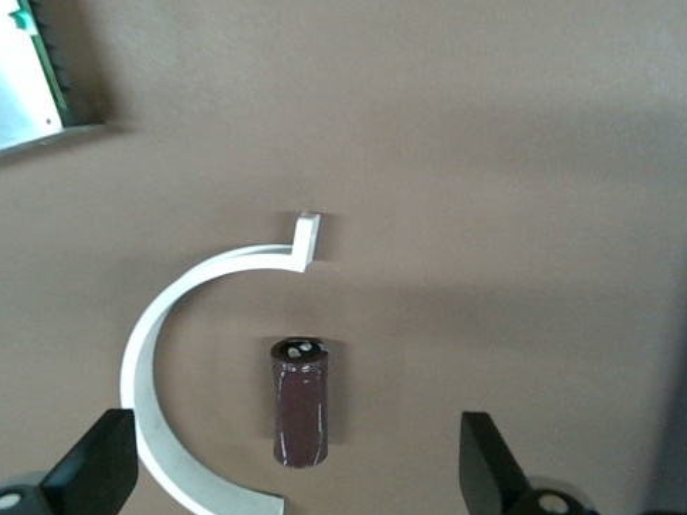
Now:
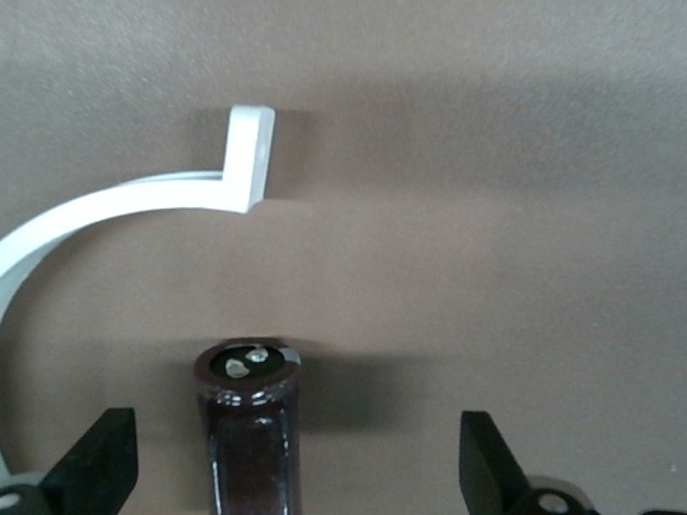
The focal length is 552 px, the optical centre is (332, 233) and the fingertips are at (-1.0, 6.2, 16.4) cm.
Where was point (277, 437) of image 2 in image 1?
[315, 391]
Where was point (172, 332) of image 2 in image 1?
[258, 330]
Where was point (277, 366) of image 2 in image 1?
[316, 353]
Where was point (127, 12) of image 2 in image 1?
[239, 161]
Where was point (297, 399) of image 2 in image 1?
[327, 371]
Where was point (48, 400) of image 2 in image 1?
[186, 370]
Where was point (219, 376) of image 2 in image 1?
[284, 356]
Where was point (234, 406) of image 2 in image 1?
[292, 372]
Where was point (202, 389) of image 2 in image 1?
[275, 363]
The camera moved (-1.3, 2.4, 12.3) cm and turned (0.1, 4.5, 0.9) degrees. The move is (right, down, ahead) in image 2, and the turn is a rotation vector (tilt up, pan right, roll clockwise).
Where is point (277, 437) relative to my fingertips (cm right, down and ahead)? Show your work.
Same point in image 1: (315, 391)
Lens distortion: small
Corrected for the turn = (315, 391) rotated by (-0.1, -4.5, -0.9) degrees = (274, 393)
Parallax in y = 393 − 437 = -44 px
Pixels from centre = 393 − 233 = 160 px
Depth = (focal length × move down − pixels from centre × move ahead) ÷ parallax = (552 × 2.4 − 160 × 12.3) ÷ (-44) = (1324.8 − 1968) ÷ (-44) = -643.2 ÷ (-44) = 14.6 cm
Right of the camera = (x − centre x) × depth ÷ focal length = (277 − 332) × 14.6 ÷ 552 = -1.5 cm
Down from the camera = (y − centre y) × depth ÷ focal length = (437 − 233) × 14.6 ÷ 552 = 5.4 cm
From the fingertips = (right, down, depth) − fingertips = (-1.5, 5.4, 14.6) − (-1.0, 6.2, 16.4) = (-0.5, -0.8, -1.8) cm
If I closed now, would that point be between the fingertips? yes
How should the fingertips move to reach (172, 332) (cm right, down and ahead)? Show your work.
Same point in image 1: (258, 330)
Lens distortion: small
Corrected for the turn = (258, 330) rotated by (-0.1, -4.5, -0.9) degrees = (215, 334)
Parallax in x = 215 − 172 = 43 px
Pixels from centre = 215 − 332 = -117 px
Depth = (focal length × move right − pixels from centre × move ahead) ÷ parallax = (552 × (-1.3) − (-117) × 12.3) ÷ 43 = (-717.6 − (-1439.1)) ÷ 43 = 721.5 ÷ 43 = 16.8 cm
Right of the camera = (x − centre x) × depth ÷ focal length = (172 − 332) × 16.8 ÷ 552 = -4.9 cm
Down from the camera = (y − centre y) × depth ÷ focal length = (332 − 233) × 16.8 ÷ 552 = 3.0 cm
From the fingertips = (right, down, depth) − fingertips = (-4.9, 3.0, 16.8) − (-1.0, 6.2, 16.4) = (-3.9, -3.2, 0.4) cm
If I closed now, would that point be between the fingertips? no
